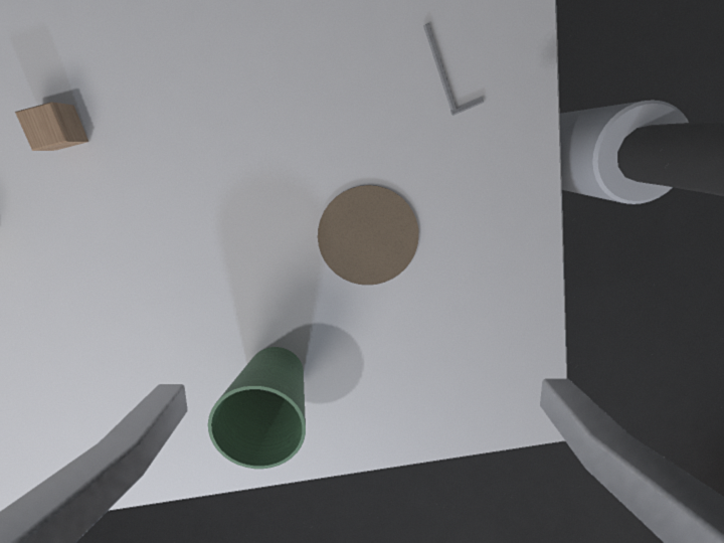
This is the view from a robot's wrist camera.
Which has the larger distance to the camera, the cube at [51, 127] or the cup at [260, 413]? Answer in a sentence. Answer: It would be the cup.
Which has the larger distance to the camera, the spot at [610, 522] or the hex key at [443, 76]? Answer in a sentence. Answer: It would be the spot at [610, 522].
Which has the larger distance to the camera, the coaster at [368, 234] or the spot at [708, 34]? Answer in a sentence. Answer: It would be the spot at [708, 34].
Which has the larger distance to the camera, the spot at [588, 211] or the spot at [115, 243]? Answer in a sentence. Answer: It would be the spot at [588, 211].
Which has the larger distance to the camera, the spot at [27, 425] or the spot at [538, 66]? Answer in a sentence. Answer: It would be the spot at [27, 425].
The spot at [222, 460] — depth, in metres? Tell me briefly. Answer: Around 0.487 m.
